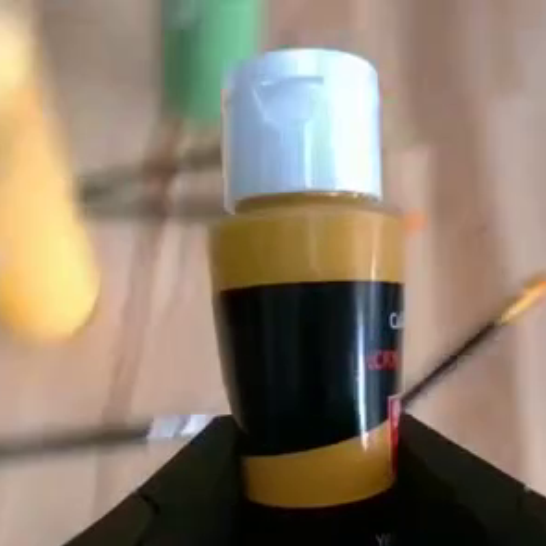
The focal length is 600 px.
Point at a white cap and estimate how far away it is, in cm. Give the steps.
Pixel: (300, 137)
Opposite edges: (225, 131), (378, 120)
Span in pixels = √((378 - 225)² + (131 - 120)²) = 153 px
True span ≈ 2.5 cm
Depth = focal length · true span / span in pixels = 600 · 2.5 / 153 = 9.8 cm
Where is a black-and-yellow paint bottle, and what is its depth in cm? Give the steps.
Pixel: (306, 247)
Opposite edges: (222, 361), (400, 355)
Span in pixels = √((400 - 222)² + (361 - 355)²) = 178 px
True span ≈ 2.8 cm
Depth = focal length · true span / span in pixels = 600 · 2.8 / 178 = 9.4 cm
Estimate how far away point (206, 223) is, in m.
0.293
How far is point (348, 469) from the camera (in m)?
0.089
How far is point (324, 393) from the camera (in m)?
0.089
